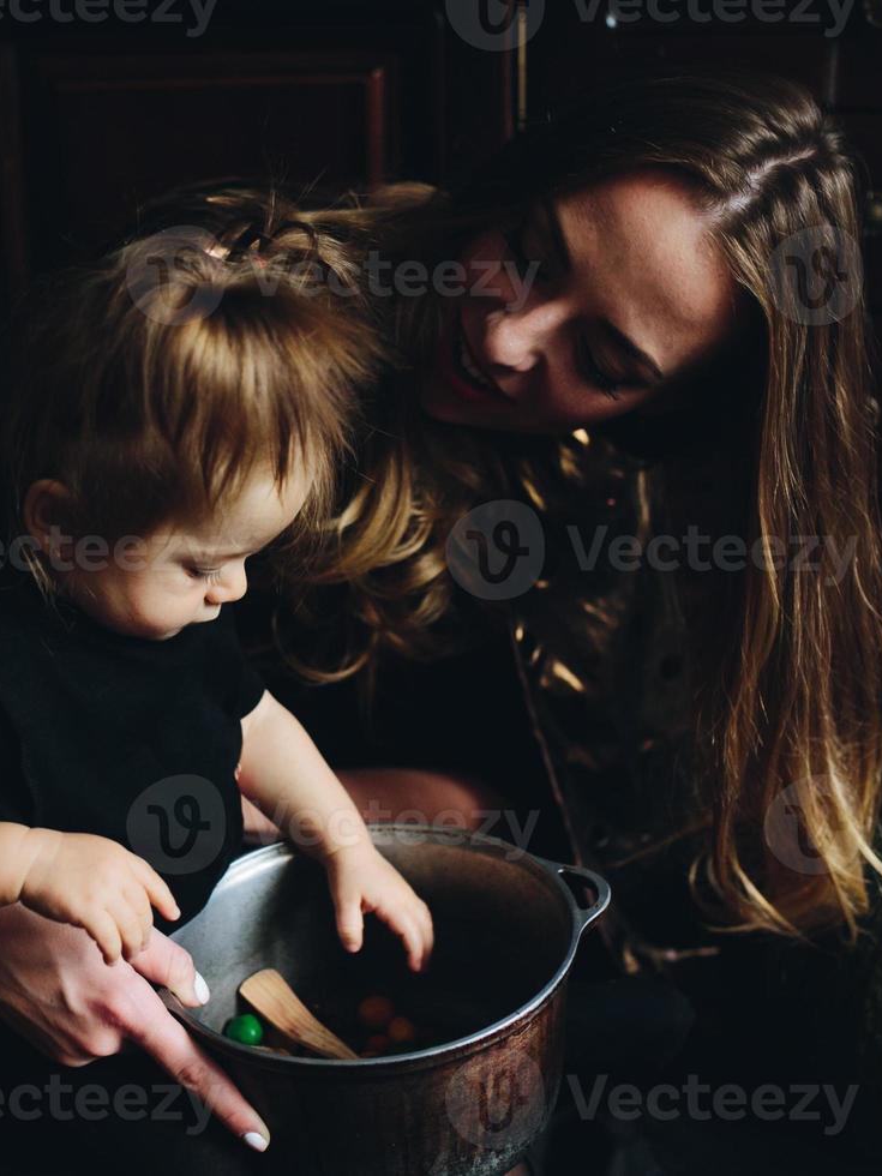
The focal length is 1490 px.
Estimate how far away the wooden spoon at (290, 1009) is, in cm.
96.9
